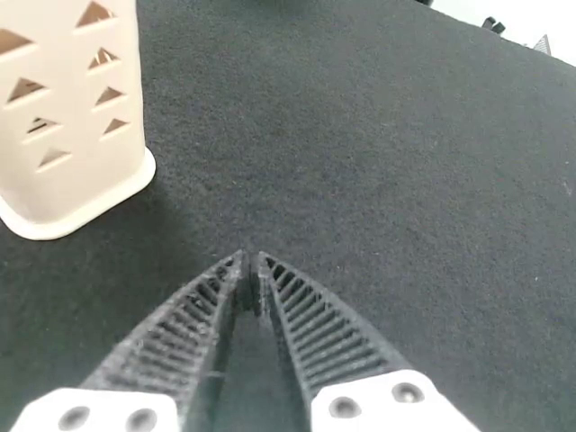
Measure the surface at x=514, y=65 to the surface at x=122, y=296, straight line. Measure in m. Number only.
0.367
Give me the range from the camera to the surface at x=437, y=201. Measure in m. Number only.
0.248
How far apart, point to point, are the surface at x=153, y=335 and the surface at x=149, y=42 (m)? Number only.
0.233
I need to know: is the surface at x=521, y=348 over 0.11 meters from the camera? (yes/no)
yes
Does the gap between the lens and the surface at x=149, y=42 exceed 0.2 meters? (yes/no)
yes
